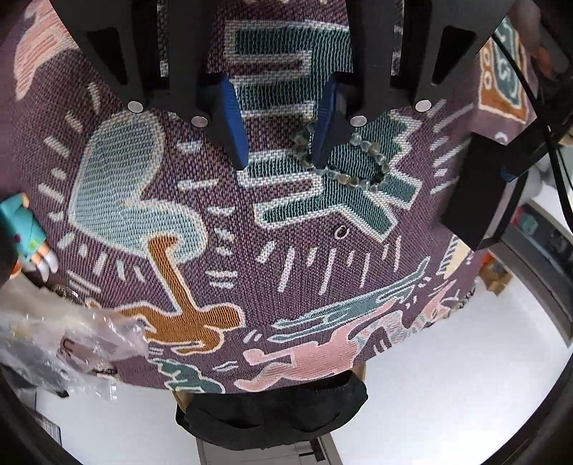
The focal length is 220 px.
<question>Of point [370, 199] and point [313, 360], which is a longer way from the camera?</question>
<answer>Point [313, 360]</answer>
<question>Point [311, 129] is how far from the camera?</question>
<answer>4.8 inches</answer>
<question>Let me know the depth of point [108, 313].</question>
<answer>6.2 inches</answer>
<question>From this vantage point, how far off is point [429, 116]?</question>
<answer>5.4 inches</answer>
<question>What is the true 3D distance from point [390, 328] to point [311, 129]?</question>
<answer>15.0 inches</answer>
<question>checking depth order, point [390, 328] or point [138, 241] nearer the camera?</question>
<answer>Point [138, 241]</answer>
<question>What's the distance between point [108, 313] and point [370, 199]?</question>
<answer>10.7 inches</answer>
